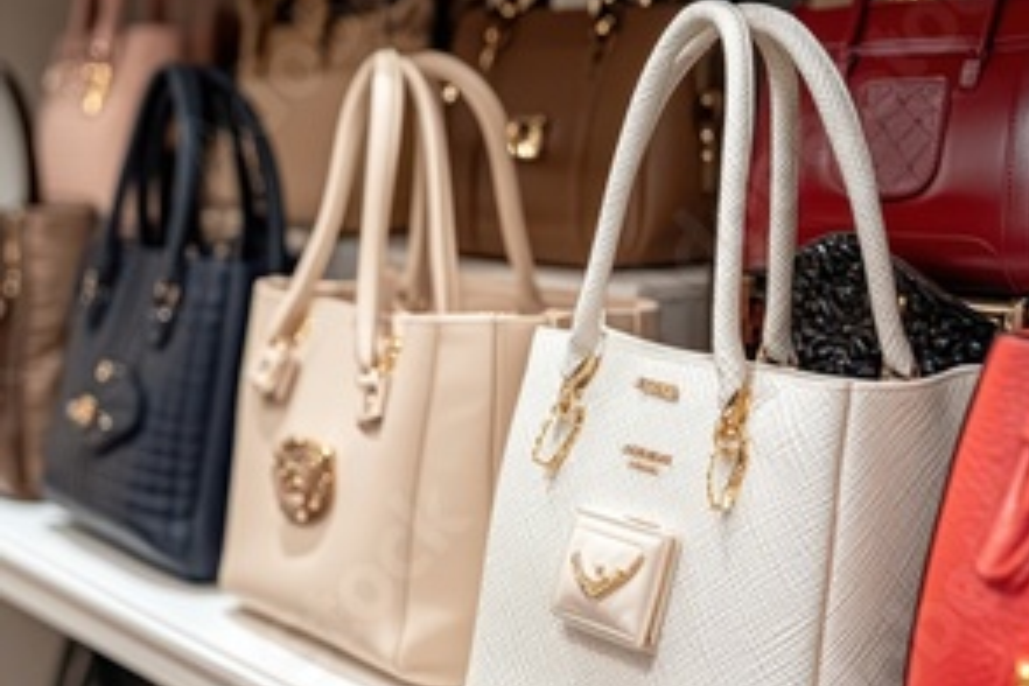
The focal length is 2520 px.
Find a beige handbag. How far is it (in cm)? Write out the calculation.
Pixel: (383, 400)
Edge pixels: (355, 652), (418, 57)
Span in the image = sqrt((418 - 355)^2 + (652 - 57)^2) = 598 px
Actual span: about 38.5 cm
Depth = focal length * actual span / span in the image = 2520 * 38.5 / 598 = 162.2 cm
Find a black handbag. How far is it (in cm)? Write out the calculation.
Pixel: (166, 330)
Edge pixels: (131, 551), (208, 68)
Span in the image = sqrt((208 - 131)^2 + (551 - 68)^2) = 489 px
Actual span: about 36.3 cm
Depth = focal length * actual span / span in the image = 2520 * 36.3 / 489 = 187.1 cm
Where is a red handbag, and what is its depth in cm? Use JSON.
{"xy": [985, 96], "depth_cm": 141.6}
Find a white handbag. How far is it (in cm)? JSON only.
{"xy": [722, 505], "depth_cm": 136.4}
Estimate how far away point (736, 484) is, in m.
1.36
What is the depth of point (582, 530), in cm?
143.6
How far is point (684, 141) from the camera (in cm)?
173.4
